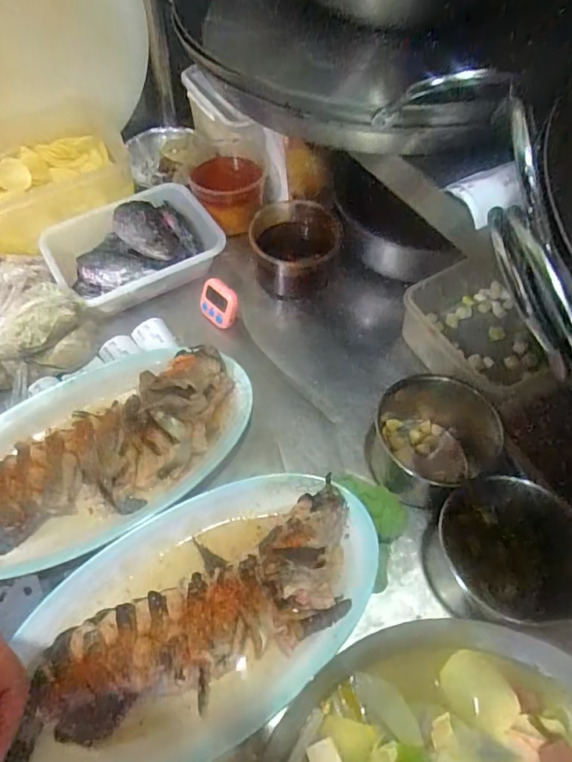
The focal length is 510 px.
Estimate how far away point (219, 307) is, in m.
0.738
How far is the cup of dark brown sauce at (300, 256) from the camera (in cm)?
78.1
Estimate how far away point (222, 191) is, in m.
0.815
